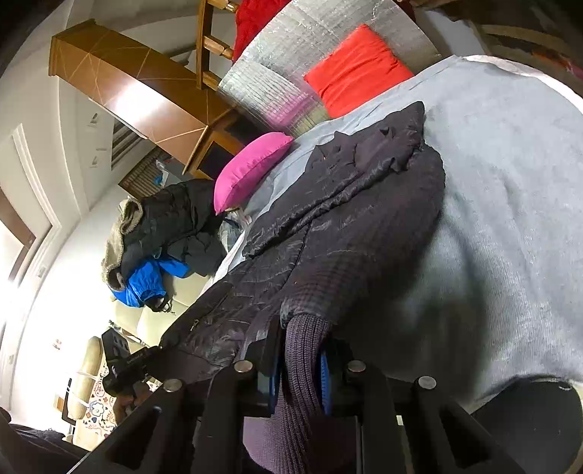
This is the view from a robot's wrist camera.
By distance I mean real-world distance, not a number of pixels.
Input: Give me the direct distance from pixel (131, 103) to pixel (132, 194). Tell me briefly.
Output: Around 136.3 inches, point to point.
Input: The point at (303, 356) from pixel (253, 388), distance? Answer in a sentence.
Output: My estimate is 1.0 inches.
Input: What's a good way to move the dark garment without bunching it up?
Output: Grip it by an edge, lift it gently so the folds hang loose, and then lay it down flat.
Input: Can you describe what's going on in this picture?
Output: A black gripper is holding part of a dark garment that stretches across a grey-covered bed. Brightly coloured cushions and a patterned grey piece sit toward the top of the bed, near wooden furniture. More clothing is piled off to the left, and the wide lens makes the whole room look tilted and curved.
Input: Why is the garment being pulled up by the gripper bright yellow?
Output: It isn't yellow; the garment in the gripper is a dark, nearly black colour.
